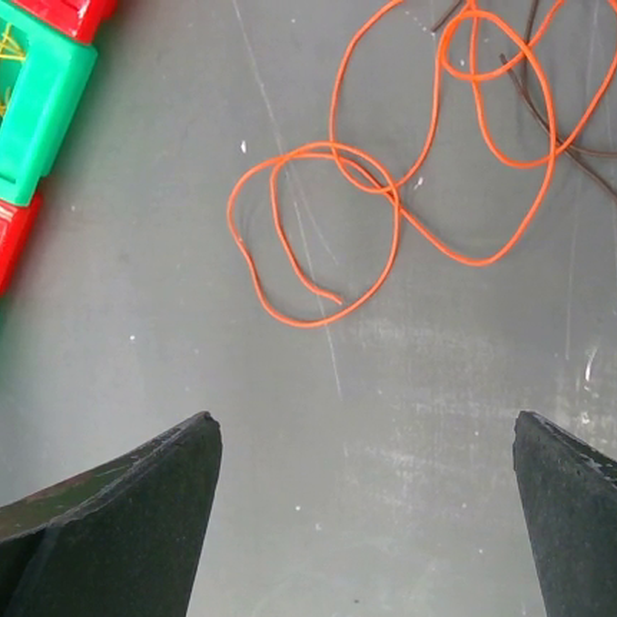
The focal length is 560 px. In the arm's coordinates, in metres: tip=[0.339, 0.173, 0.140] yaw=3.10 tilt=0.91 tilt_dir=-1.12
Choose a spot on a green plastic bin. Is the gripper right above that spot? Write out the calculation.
Green plastic bin: at (13, 149)
Spot straight below the gripper: (510, 369)
Error right in the picture ~ -0.310 m
Error up in the picture ~ 0.123 m
Picture right, in the arm's axes = (cos(yaw), sin(yaw)) = (cos(3.10), sin(3.10)) = (-0.999, 0.042)
Picture up, in the arm's axes = (-sin(yaw), cos(yaw)) = (-0.042, -0.999)
Move = error right * picture right + error up * picture up = -0.310 * (-0.999, 0.042) + 0.123 * (-0.042, -0.999) = (0.305, -0.136) m
Target = tip + move = (0.339, 0.173) + (0.305, -0.136) = (0.644, 0.037) m
Length of the move = sqrt(0.305**2 + (-0.136)**2) = 0.334 m
Lined up (within 0.02 m)? 0.334 >= 0.02, so no
